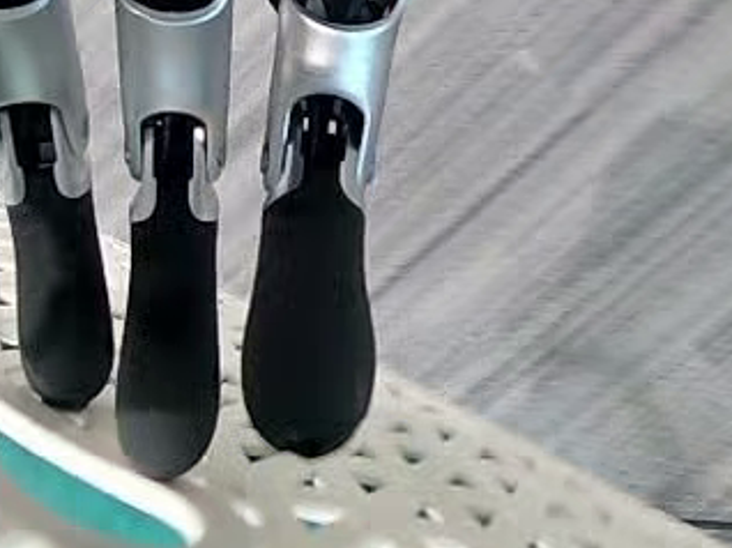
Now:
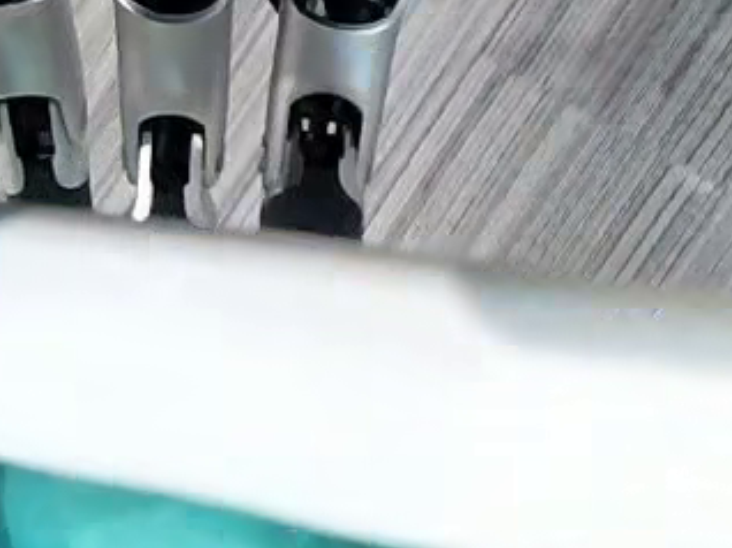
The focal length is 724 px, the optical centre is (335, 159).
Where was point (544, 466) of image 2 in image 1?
out of view
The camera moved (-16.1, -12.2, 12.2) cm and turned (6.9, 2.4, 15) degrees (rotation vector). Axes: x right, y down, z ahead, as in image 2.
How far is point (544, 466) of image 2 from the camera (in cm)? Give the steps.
Same point in image 1: out of view, so can't triangulate
Depth by eye ≈ 4.8 cm
